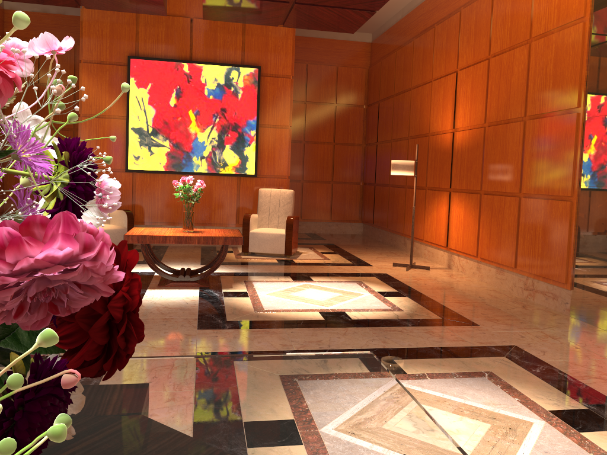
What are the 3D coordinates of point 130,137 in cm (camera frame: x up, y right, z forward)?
(105, -262, 794)

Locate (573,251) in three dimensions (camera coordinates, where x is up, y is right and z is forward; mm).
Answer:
(-406, 2438, 4743)

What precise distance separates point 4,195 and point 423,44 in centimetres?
792

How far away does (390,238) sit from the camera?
372 inches

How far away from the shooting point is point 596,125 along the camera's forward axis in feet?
14.8

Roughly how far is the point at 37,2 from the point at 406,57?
555 centimetres

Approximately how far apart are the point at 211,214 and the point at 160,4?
317 centimetres

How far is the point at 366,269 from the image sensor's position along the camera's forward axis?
6.84 metres

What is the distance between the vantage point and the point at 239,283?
5.63 m

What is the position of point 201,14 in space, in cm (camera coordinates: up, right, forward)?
(296, -157, 809)

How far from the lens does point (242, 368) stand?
1166mm

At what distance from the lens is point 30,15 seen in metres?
9.65

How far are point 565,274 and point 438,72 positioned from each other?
3.79m

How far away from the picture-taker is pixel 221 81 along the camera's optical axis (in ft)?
26.7

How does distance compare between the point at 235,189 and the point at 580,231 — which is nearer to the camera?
the point at 580,231

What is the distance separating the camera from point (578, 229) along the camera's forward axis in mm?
4703

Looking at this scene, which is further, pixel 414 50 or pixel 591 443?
pixel 414 50

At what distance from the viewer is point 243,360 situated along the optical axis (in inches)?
47.8

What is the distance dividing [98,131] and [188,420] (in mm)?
7715

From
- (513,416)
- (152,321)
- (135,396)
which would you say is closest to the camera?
(135,396)

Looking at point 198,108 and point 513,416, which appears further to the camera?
point 198,108

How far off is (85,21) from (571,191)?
22.7ft

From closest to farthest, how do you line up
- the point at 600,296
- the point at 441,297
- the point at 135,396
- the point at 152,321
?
the point at 135,396, the point at 152,321, the point at 600,296, the point at 441,297
